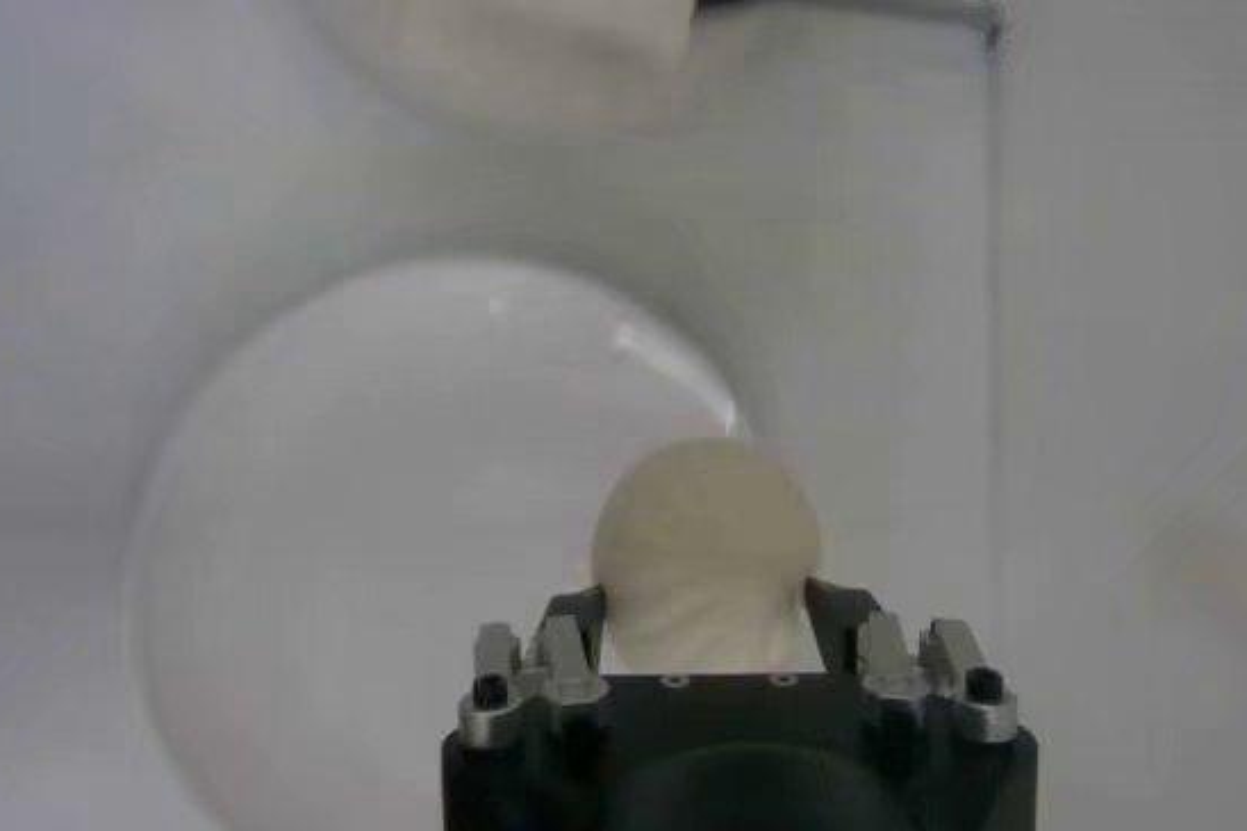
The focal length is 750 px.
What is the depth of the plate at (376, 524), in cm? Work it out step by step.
True size ≈ 28.7 cm
Edges: (196, 781), (571, 277)
Apparent size = √((571 - 196)² + (781 - 277)²) = 628 px
Distance from the camera = focal length × true size / apparent size = 750 × 28.7 / 628 = 34.3 cm
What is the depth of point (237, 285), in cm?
35.4
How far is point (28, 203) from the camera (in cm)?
32.6
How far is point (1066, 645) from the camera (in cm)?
47.2
